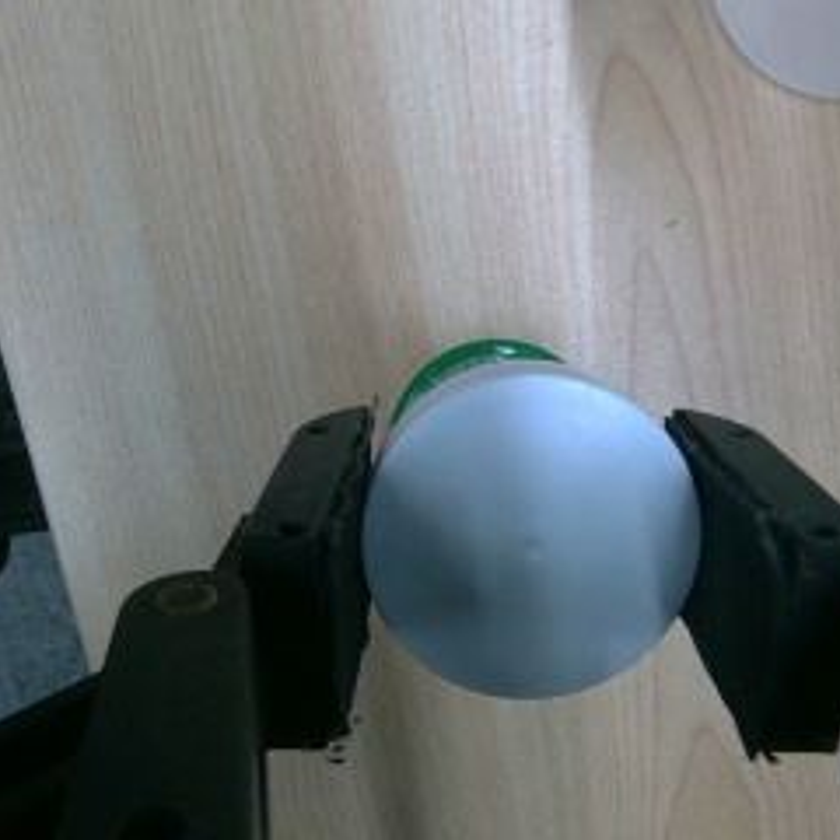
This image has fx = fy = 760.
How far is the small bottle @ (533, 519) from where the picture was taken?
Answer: About 8.7 cm
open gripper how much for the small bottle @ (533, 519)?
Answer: About 4.0 cm
